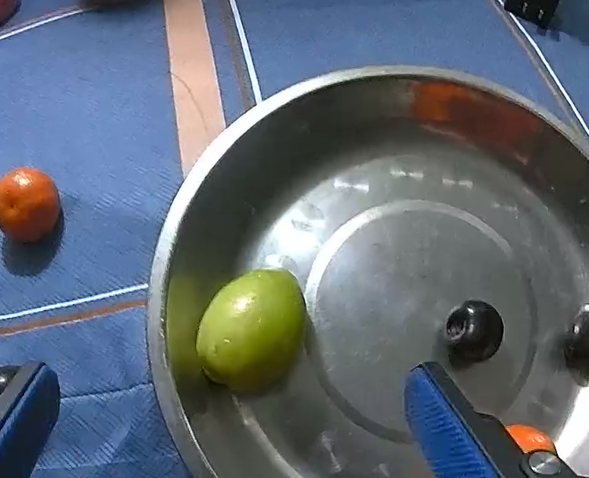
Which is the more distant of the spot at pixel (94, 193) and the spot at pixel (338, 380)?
The spot at pixel (94, 193).
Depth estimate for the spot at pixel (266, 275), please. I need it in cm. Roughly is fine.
18 centimetres.
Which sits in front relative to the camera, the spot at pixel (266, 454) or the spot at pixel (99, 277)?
The spot at pixel (266, 454).
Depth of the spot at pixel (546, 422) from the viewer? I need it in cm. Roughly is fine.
18 centimetres.
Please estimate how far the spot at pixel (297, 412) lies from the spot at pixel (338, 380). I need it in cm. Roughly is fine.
2 centimetres.
